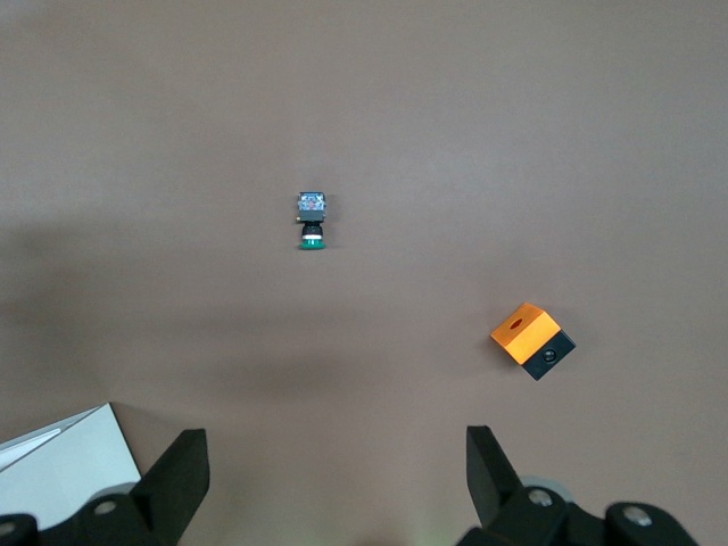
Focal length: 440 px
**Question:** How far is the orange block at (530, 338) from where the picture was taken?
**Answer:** 22.7 inches

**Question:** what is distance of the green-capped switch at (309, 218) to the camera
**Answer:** 24.1 inches

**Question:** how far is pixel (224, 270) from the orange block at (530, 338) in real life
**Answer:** 17.3 inches

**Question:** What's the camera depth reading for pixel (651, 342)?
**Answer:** 25.5 inches

